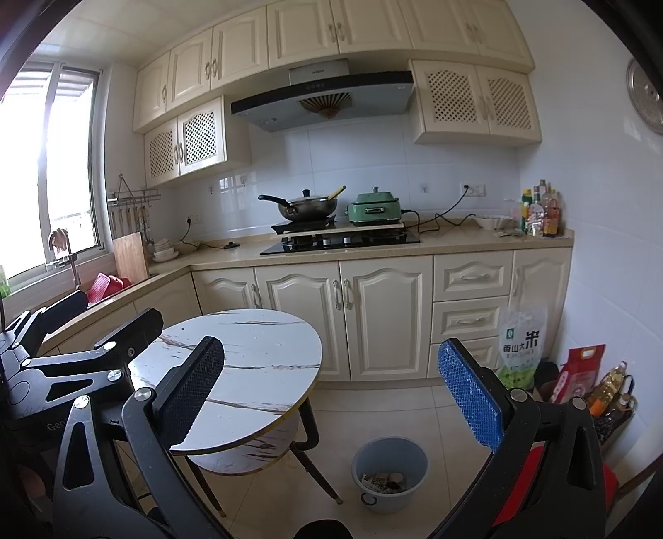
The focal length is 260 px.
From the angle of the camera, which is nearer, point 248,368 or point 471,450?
point 248,368

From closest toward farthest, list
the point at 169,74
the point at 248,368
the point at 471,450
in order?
the point at 248,368
the point at 471,450
the point at 169,74

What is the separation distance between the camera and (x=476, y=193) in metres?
1.248

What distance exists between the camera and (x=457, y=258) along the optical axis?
906mm

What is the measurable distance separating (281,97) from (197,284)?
0.965 metres

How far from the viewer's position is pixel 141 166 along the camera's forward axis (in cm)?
123.8

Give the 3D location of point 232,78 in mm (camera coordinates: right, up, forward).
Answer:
(-476, 934, 946)

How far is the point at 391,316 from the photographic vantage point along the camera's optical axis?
102.8cm

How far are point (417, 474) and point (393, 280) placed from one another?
2.392 feet

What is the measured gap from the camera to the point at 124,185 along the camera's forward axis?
112.9 cm

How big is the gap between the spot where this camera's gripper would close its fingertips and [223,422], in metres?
0.317

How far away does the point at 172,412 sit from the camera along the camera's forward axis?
2.56 inches

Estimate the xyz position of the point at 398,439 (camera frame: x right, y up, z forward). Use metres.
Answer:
(0.217, -0.532, 0.647)

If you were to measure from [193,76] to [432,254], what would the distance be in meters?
1.508

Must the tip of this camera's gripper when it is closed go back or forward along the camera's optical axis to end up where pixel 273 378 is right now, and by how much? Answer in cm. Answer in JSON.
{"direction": "forward", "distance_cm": 29.6}

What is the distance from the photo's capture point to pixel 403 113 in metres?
1.191

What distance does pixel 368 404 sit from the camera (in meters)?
1.103

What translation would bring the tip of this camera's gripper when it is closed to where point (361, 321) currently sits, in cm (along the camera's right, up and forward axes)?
(13.7, -18.7, 92.6)

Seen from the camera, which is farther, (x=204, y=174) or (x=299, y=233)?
(x=204, y=174)

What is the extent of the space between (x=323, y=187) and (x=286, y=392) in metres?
1.223

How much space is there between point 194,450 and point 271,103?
1.199m

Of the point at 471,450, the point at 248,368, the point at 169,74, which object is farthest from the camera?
the point at 169,74

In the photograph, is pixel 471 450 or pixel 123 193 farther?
pixel 123 193

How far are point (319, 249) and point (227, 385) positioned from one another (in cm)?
72.5

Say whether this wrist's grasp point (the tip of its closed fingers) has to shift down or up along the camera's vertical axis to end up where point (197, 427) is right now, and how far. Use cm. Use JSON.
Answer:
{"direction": "down", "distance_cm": 20.8}

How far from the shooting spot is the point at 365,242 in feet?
3.452

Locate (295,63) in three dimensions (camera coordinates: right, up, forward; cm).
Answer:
(-15.5, 93.7, 89.6)
